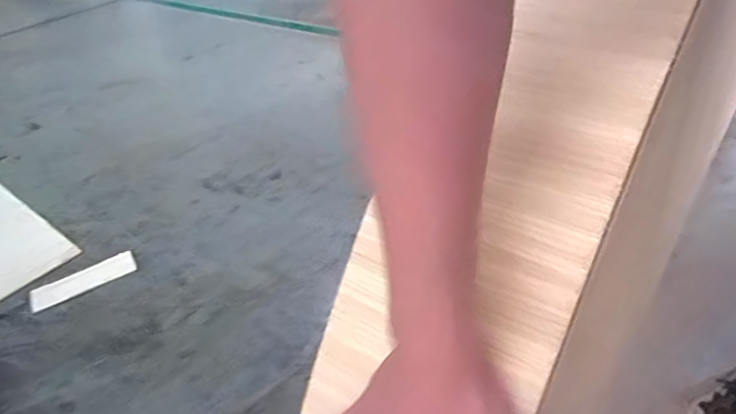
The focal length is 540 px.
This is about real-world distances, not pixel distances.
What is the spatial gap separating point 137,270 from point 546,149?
758mm

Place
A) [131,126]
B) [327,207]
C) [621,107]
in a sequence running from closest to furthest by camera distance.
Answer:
[621,107] → [327,207] → [131,126]

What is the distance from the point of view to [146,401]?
0.675 m

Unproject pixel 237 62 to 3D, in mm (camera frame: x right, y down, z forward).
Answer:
(-406, -452, 1672)

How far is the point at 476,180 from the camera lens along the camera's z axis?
0.267m

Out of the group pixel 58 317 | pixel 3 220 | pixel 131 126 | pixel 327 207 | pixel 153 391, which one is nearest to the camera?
pixel 153 391

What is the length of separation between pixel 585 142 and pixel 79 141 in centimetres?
131.8

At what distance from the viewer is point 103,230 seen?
100.4cm

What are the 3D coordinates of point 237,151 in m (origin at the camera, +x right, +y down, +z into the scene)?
(-0.288, -0.122, 1.187)

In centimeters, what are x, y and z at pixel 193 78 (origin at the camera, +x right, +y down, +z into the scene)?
(-51.9, -38.2, 159.5)

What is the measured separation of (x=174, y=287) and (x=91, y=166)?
0.580 m

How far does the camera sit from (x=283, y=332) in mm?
747

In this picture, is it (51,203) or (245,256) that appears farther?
(51,203)

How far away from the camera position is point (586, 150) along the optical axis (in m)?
0.322

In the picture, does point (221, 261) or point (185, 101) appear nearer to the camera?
point (221, 261)

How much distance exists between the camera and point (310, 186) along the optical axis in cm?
103.8

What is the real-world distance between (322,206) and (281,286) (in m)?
0.205

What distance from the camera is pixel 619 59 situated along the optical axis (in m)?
0.327

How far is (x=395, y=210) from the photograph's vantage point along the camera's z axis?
0.889 feet

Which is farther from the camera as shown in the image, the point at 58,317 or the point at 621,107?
the point at 58,317

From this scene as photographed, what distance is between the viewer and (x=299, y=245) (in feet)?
2.928

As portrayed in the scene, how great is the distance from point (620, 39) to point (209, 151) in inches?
39.85

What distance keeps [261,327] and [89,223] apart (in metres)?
0.495
